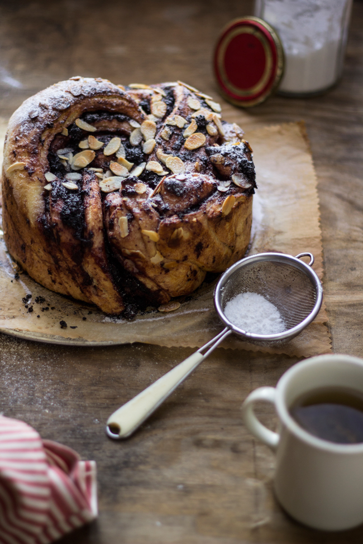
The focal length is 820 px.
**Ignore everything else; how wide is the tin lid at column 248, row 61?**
8.2 cm.

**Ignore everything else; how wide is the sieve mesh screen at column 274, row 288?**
6.2 cm.

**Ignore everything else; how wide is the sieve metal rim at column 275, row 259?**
7.4 cm.

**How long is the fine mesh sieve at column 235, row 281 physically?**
18.5 cm.

